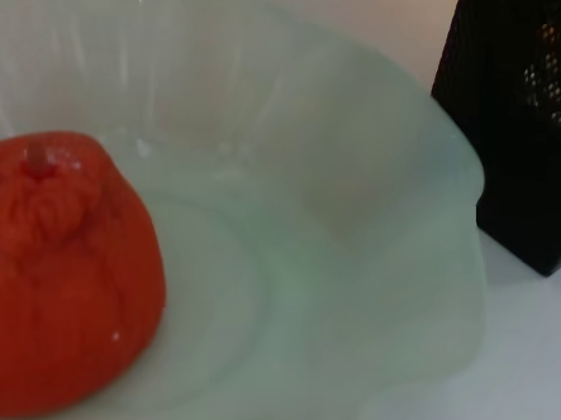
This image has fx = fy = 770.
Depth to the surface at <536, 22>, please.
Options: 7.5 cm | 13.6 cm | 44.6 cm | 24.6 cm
24.6 cm
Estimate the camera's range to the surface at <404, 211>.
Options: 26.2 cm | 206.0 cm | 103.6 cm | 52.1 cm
26.2 cm
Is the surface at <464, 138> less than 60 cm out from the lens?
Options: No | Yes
Yes
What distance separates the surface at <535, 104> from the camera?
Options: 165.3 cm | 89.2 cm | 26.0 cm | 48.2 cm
26.0 cm
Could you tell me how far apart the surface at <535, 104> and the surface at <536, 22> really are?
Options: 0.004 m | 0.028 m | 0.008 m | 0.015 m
0.028 m
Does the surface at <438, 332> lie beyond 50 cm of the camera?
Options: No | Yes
No
